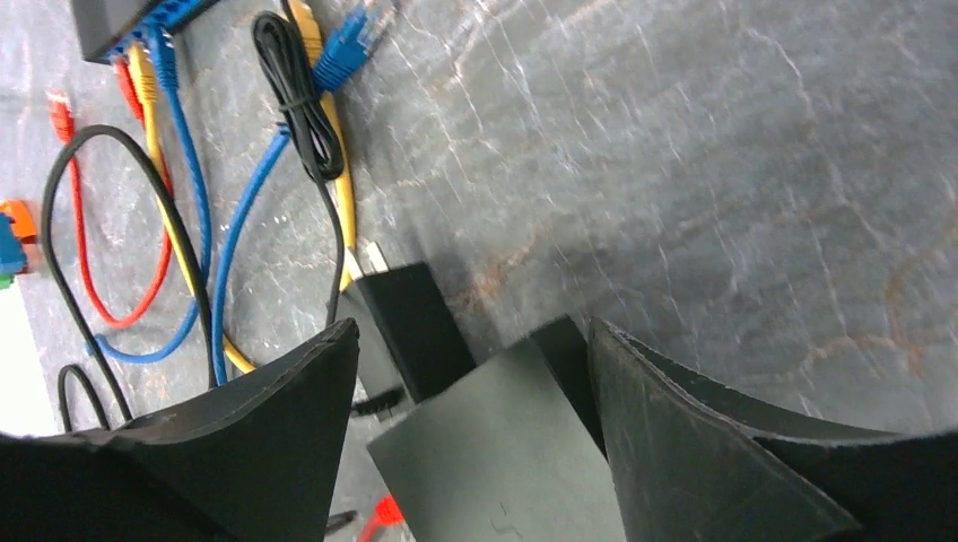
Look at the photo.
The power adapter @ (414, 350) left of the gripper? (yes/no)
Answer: yes
